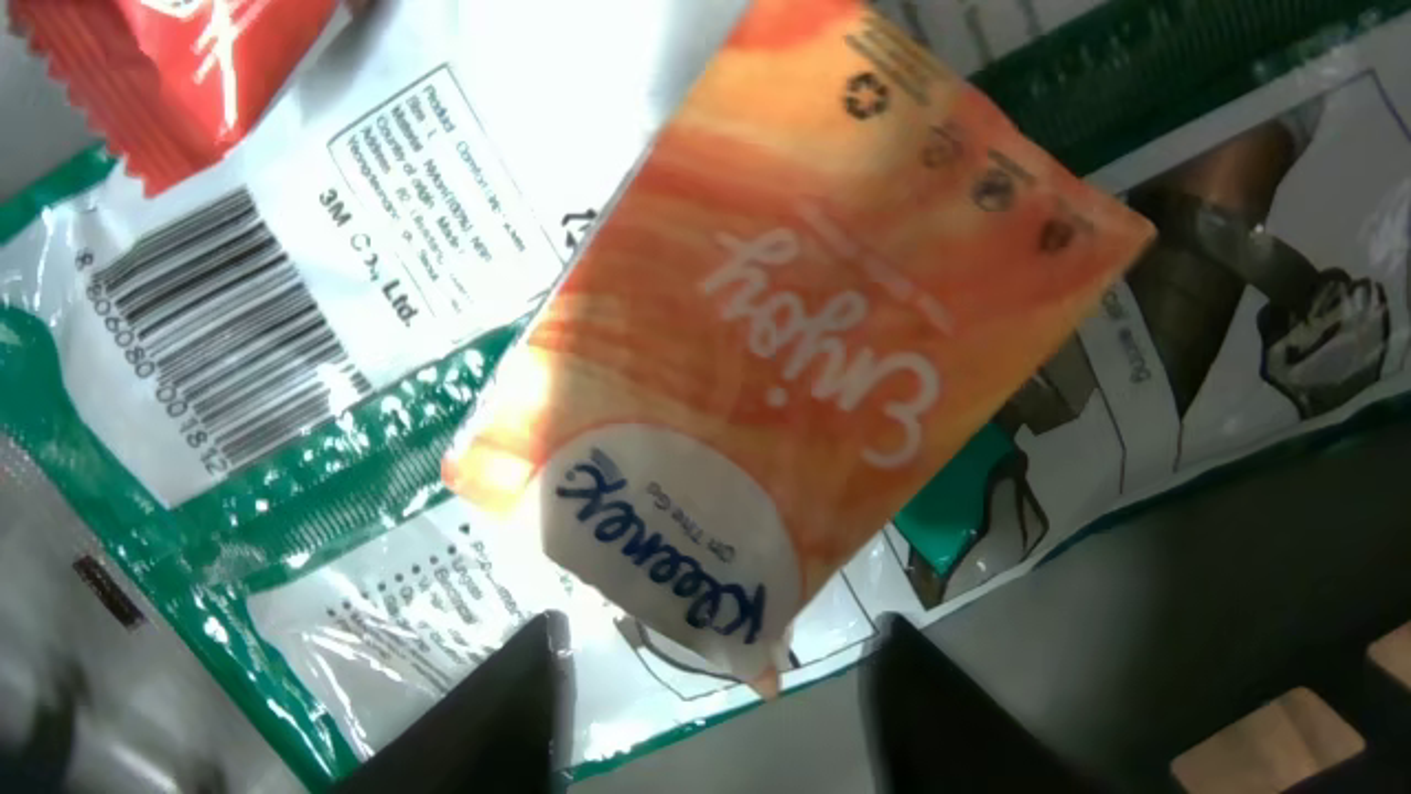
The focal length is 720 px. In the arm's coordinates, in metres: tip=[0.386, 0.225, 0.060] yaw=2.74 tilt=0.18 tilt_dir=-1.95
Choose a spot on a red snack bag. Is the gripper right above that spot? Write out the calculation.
Red snack bag: at (173, 67)
Going straight down, the gripper lands at: (705, 549)
Offset right in the picture ≈ -0.067 m
Offset up in the picture ≈ 0.073 m
Picture right, in the arm's axes = (cos(yaw), sin(yaw)) = (cos(2.74), sin(2.74)) = (-0.920, 0.391)
Picture up, in the arm's axes = (-sin(yaw), cos(yaw)) = (-0.391, -0.920)
Move = offset right × picture right + offset up × picture up = -0.067 × (-0.920, 0.391) + 0.073 × (-0.391, -0.920) = (0.033, -0.093) m
Target = tip + move = (0.386, 0.225) + (0.033, -0.093) = (0.419, 0.132) m
Length of the move = √(0.033² + (-0.093)²) = 0.099 m
Lined up (within 0.02 m)? 0.099 ≥ 0.02, so no
